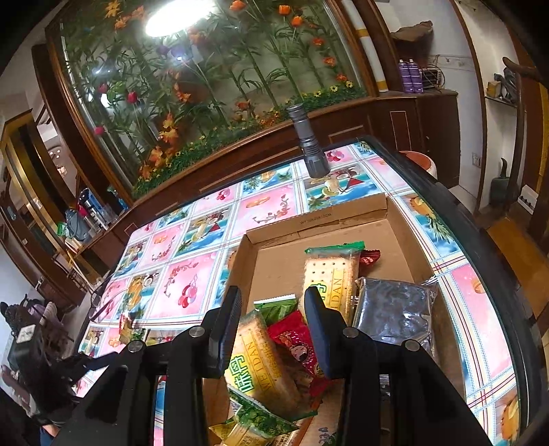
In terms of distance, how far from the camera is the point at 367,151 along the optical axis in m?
0.421

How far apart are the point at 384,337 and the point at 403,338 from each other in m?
0.014

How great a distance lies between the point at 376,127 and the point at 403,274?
1.230 meters

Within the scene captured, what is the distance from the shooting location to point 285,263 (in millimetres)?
277

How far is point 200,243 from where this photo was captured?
1.359ft

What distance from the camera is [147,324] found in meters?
0.296

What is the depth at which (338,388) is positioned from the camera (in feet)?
0.451

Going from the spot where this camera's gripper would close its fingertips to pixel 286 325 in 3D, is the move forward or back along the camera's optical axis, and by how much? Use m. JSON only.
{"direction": "forward", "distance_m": 0.034}

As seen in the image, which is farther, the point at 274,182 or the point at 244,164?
the point at 244,164

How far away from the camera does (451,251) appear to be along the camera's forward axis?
0.578 feet

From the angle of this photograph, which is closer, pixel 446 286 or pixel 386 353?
pixel 386 353

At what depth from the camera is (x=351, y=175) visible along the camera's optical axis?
373mm

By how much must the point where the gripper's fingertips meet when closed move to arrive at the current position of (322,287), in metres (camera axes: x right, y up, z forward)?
(0.043, -0.007, 0.047)

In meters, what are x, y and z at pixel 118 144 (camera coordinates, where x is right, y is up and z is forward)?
(-1.089, 0.662, 1.101)

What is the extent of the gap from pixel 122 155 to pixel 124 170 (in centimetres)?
12.1

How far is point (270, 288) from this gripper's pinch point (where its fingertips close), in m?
0.130

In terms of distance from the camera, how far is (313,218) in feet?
0.894

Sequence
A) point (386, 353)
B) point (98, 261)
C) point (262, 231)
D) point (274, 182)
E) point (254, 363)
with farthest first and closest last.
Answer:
point (98, 261)
point (274, 182)
point (262, 231)
point (254, 363)
point (386, 353)

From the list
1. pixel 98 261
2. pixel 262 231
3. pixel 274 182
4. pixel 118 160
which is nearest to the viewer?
pixel 262 231

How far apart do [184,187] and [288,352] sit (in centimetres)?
132.0

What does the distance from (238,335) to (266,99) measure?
4.140 feet

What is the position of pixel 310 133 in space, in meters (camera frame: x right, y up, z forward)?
(0.074, 0.196, 0.363)

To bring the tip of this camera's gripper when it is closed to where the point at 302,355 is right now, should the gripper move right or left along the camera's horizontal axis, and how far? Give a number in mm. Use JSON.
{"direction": "right", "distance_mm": 23}

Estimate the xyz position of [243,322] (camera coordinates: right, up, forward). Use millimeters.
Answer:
(-24, -73, 169)

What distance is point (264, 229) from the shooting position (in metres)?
0.293

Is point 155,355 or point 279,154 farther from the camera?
point 279,154

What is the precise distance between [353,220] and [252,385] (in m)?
0.228
